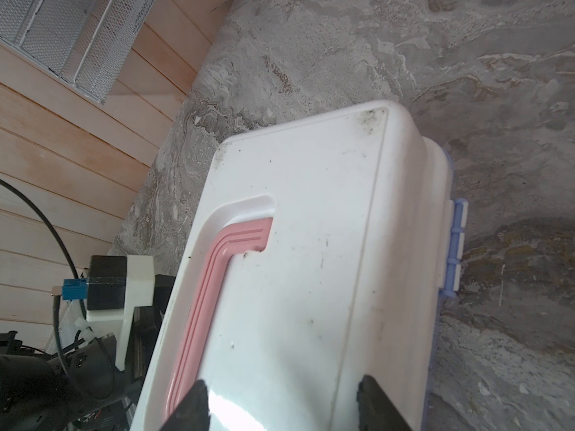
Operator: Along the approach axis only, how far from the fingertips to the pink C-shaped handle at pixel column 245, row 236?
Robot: About 0.08 meters, forward only.
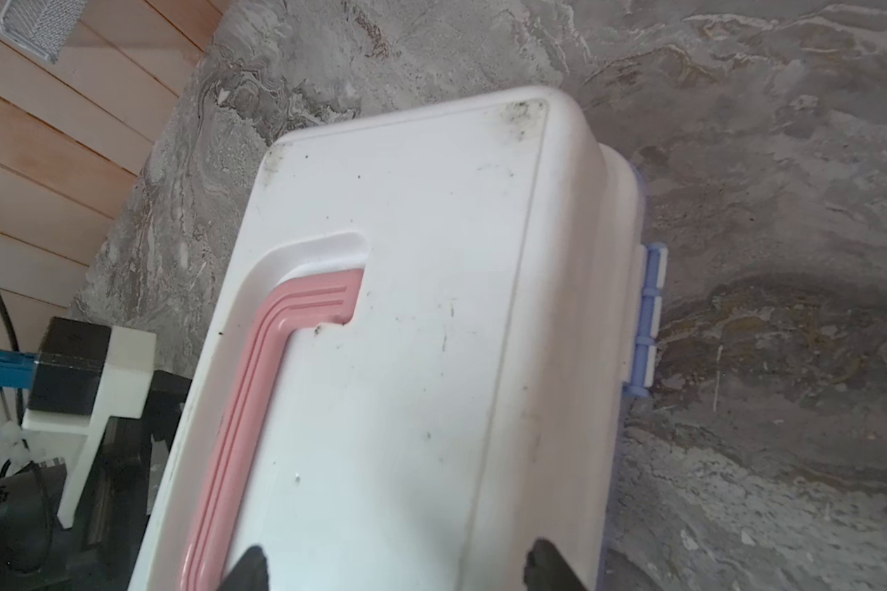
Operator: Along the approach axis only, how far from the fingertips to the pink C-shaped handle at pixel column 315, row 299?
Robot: About 0.09 meters, forward only.
